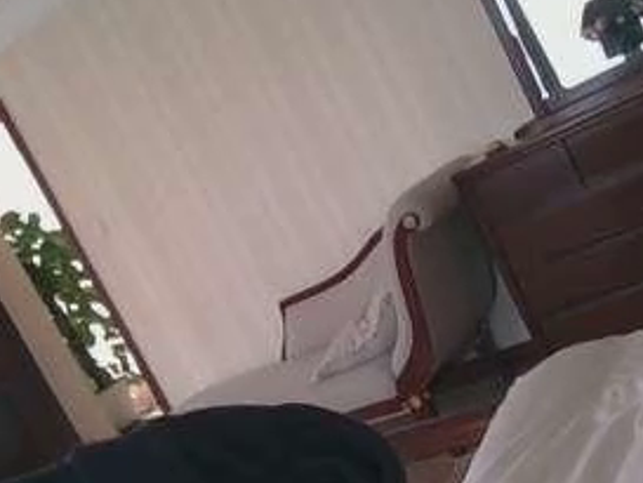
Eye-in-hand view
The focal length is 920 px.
Say the depth of the spot at pixel 295,203. 3.87m
What's the camera depth reading for the spot at pixel 622,265? 2.90m
At what distance from the camera does the spot at pixel 81,102 appear? 4.19m
Figure out whether the spot at pixel 611,220 or the spot at pixel 3,262 is nearer the camera. the spot at pixel 611,220
Pick the nearer of the spot at pixel 427,88 and the spot at pixel 38,45. the spot at pixel 427,88
The spot at pixel 611,220 is how far from the spot at pixel 81,102? 2.44m
In three-dimensional space, how far apart are the spot at pixel 427,88 and the spot at pixel 3,262? 2.73m
